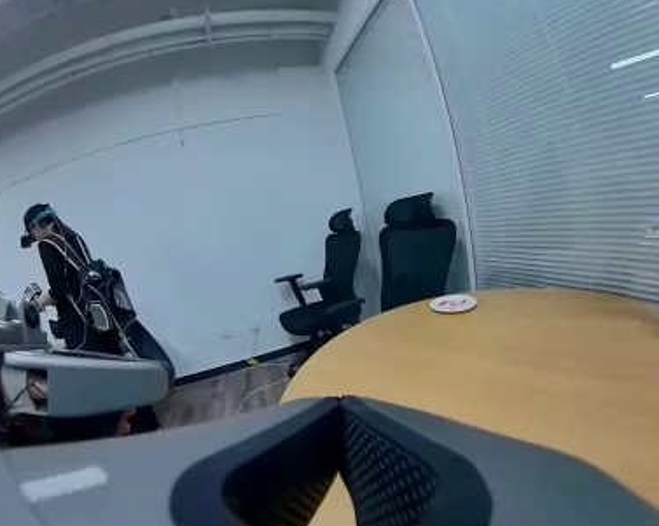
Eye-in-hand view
Estimate the camera's range to the plate at <453, 303>. Answer: ~0.81 m
Tell which is farther away: point <514, 350> or point <327, 226>. Answer: point <327, 226>
Estimate the real-world distance between point <270, 315> and the plate at <453, 303>. Answer: ~1.71 m
Point <514, 350> to point <261, 341>, how far? Answer: ~2.05 m
Report the depth value at point <554, 289>. Answer: ~0.72 m
camera to point <242, 299> distance pls Answer: ~2.14 m
